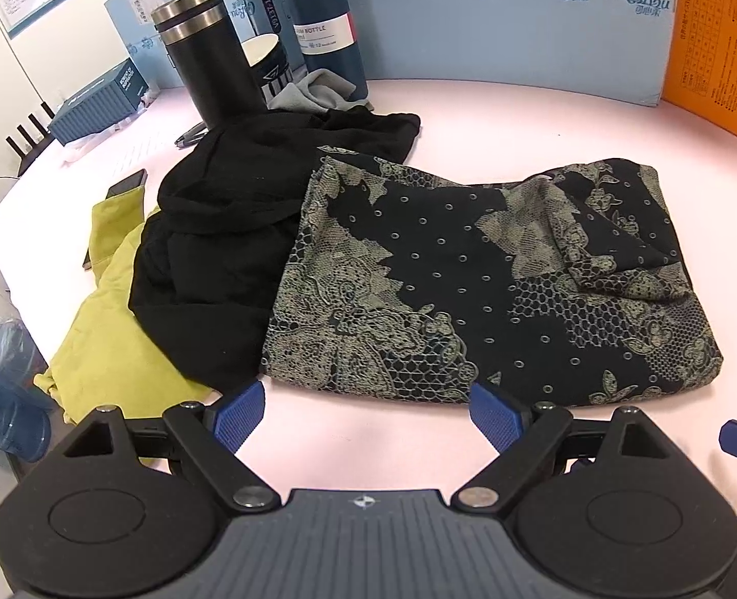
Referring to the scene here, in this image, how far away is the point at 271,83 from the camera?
16.45 inches

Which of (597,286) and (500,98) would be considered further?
(500,98)

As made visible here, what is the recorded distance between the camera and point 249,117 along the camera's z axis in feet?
1.087

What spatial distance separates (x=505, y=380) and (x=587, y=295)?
0.259 ft

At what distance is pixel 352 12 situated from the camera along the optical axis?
377 millimetres

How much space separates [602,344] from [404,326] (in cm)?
12.0

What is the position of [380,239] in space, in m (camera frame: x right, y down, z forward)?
(0.008, -0.043, 0.274)

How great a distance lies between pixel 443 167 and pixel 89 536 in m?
0.353

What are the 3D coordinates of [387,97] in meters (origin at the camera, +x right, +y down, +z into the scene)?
(0.023, -0.249, 0.429)

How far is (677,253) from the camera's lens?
0.221 meters

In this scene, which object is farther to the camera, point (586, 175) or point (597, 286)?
point (586, 175)

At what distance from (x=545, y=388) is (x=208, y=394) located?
21.5cm

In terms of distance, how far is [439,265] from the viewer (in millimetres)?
261

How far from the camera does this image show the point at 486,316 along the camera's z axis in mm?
228

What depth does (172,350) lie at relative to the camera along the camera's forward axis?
0.244m

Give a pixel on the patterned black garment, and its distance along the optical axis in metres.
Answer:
(487,286), 0.246 metres

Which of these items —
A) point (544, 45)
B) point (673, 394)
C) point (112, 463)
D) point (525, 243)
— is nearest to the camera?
point (112, 463)

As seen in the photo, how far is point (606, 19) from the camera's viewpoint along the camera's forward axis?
0.278m
